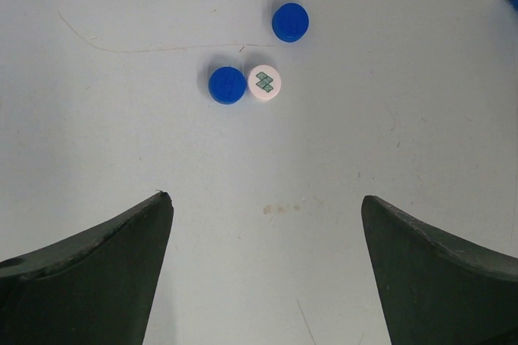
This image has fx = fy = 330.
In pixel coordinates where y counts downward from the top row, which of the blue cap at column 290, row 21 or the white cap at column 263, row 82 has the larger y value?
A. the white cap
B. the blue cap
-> A. the white cap
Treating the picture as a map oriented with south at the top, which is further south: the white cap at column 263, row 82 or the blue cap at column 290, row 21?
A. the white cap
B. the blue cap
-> B. the blue cap
